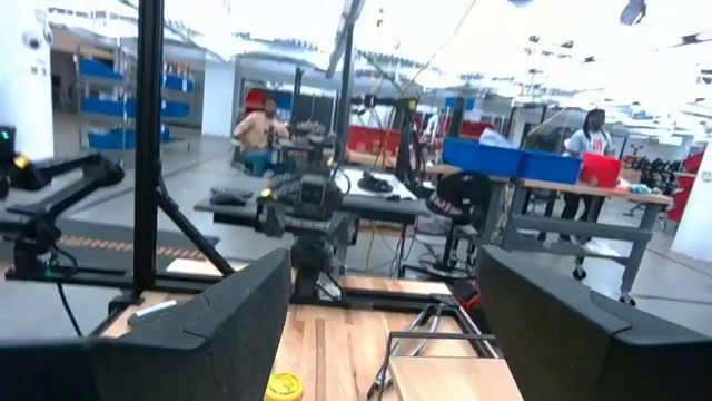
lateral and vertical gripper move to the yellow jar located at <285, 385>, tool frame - left: 3.7 inches, down: 12.2 inches
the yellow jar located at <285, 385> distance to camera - 17.4 inches
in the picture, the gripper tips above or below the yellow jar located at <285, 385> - above
